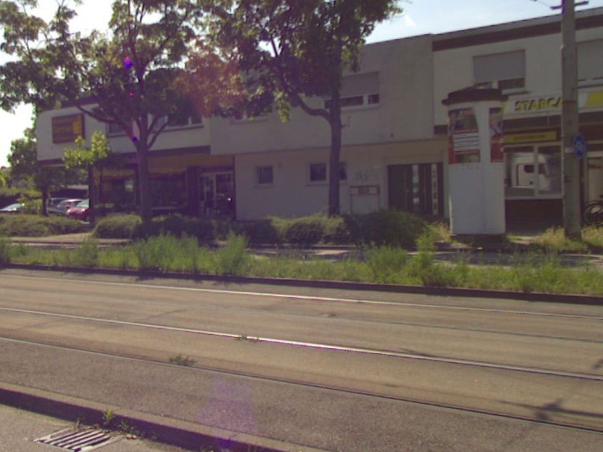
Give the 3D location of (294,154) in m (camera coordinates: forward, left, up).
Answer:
(33.98, 0.40, 3.12)

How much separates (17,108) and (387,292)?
62.5 feet

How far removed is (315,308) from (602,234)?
1356 cm

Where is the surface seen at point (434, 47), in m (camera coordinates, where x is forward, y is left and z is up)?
(28.91, -4.72, 6.39)

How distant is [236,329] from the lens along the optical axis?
8.40 m

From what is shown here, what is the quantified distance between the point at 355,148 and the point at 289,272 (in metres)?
20.5

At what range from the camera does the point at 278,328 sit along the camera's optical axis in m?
8.43

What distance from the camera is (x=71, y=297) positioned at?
1133 centimetres

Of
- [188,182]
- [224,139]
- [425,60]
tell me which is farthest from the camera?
[188,182]

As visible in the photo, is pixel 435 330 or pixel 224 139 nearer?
pixel 435 330

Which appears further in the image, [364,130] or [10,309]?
[364,130]

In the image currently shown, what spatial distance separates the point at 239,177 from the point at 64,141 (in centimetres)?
1035

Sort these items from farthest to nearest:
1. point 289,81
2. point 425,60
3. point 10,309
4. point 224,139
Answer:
1. point 224,139
2. point 425,60
3. point 289,81
4. point 10,309

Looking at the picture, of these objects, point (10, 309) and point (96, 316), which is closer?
point (96, 316)

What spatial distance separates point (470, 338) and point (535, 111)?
68.9 ft

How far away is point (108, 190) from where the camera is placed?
40027mm

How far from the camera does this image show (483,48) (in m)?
28.1

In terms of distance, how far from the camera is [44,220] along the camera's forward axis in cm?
3627

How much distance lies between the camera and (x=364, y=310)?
9.81 m

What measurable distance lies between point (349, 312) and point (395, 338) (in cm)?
182

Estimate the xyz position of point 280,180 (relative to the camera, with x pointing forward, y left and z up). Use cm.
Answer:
(3435, 104, 200)

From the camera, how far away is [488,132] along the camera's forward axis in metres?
21.3

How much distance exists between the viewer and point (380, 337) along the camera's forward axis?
794cm
